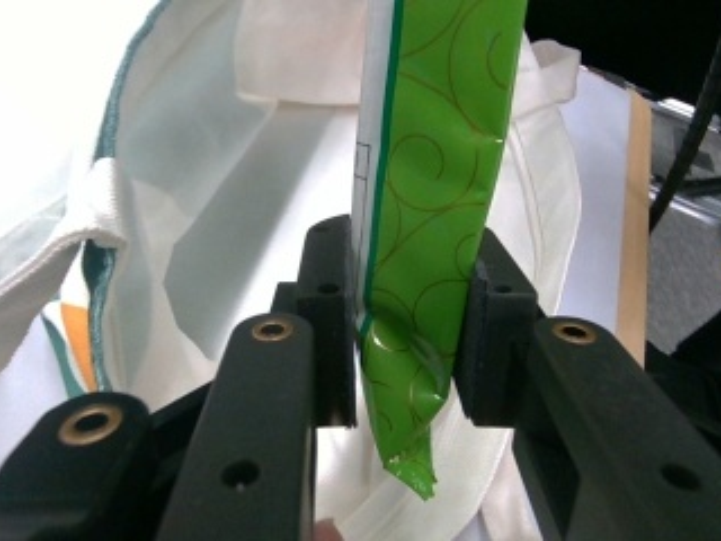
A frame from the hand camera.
Input: Please tell me whether pixel [681, 336] or the packet at [424, 213] is farther from the camera.
Output: pixel [681, 336]
Input: From where this photo was taken, how far away is pixel [88, 251]?
Output: 11.4 centimeters
Input: Estimate, in the real 3D scene, the distance from pixel [474, 352] to pixel [271, 206].
Output: 21.2 centimeters
Input: depth from camera for pixel [235, 34]
Output: 24.1 centimeters
